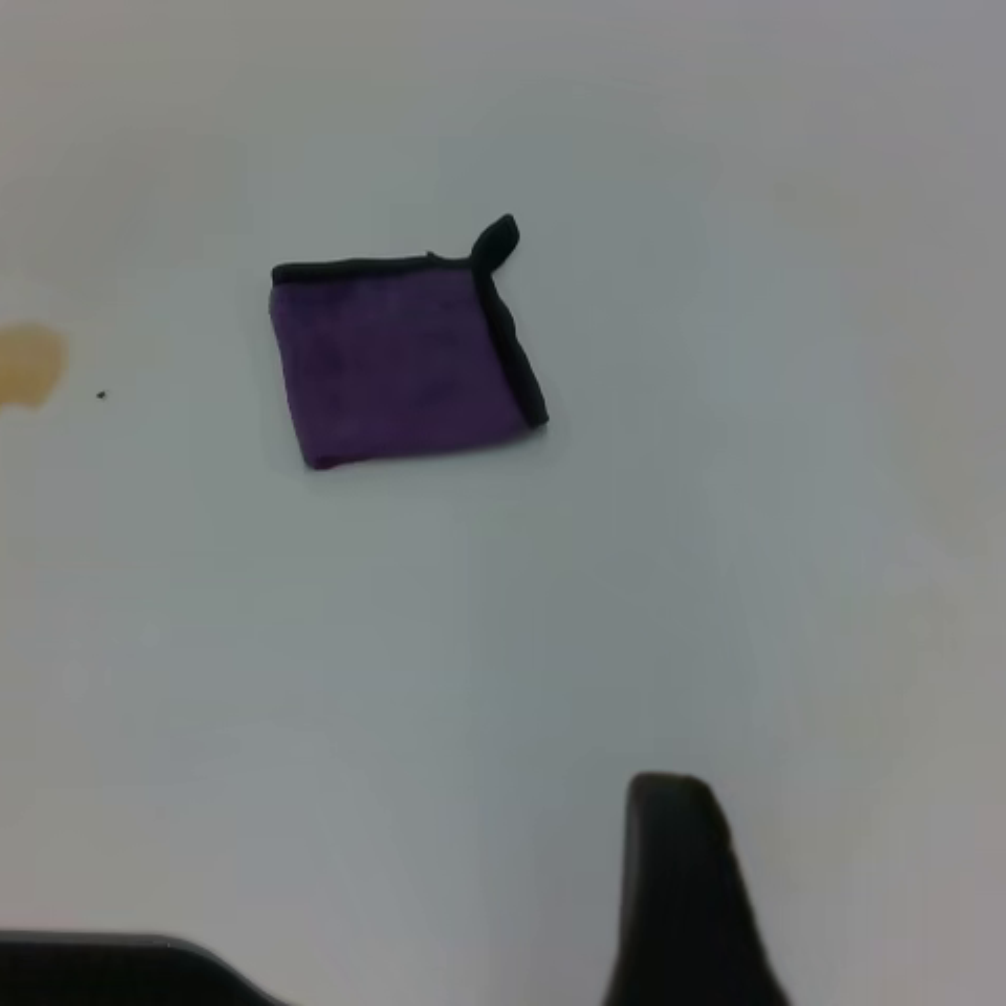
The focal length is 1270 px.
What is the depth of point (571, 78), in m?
0.702
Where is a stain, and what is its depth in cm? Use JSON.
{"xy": [5, 367], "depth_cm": 59.4}
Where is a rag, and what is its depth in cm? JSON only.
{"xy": [399, 367], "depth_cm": 59.0}
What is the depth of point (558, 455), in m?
0.570
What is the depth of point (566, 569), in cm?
54.0
